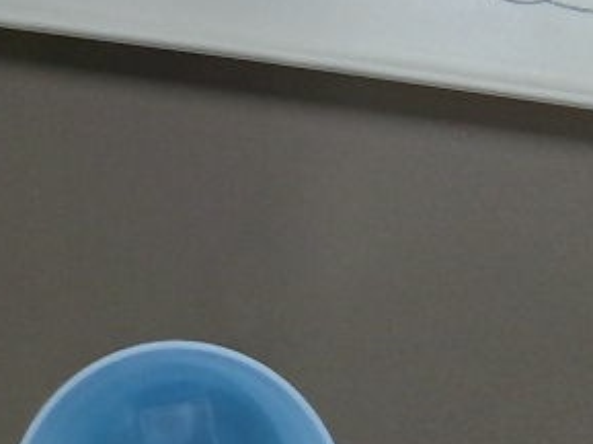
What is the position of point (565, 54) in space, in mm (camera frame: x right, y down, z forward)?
(87, -55, 323)

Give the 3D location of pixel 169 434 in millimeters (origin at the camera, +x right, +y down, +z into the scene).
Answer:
(-38, 63, 282)

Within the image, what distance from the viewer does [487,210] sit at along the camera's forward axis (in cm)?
31.3

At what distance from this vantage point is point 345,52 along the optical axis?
31.6 centimetres

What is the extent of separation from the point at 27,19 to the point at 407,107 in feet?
0.418

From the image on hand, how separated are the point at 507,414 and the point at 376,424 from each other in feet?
0.132

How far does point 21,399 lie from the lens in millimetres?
289

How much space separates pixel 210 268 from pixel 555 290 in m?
0.108

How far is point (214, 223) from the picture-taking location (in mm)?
304

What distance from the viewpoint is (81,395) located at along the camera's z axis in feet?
0.722

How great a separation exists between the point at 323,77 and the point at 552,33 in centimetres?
7.7

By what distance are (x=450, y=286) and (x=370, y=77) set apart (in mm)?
72

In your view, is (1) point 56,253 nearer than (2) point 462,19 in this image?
Yes

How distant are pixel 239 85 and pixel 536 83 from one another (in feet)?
0.317

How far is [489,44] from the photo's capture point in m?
0.321

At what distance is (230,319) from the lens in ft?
0.983

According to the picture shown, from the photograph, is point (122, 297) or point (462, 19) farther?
point (462, 19)

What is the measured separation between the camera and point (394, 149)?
1.028ft

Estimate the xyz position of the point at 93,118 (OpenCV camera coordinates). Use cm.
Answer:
(-6.6, -3.4, 30.5)

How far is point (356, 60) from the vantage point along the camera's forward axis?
12.38 inches

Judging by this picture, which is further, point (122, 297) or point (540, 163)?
point (540, 163)
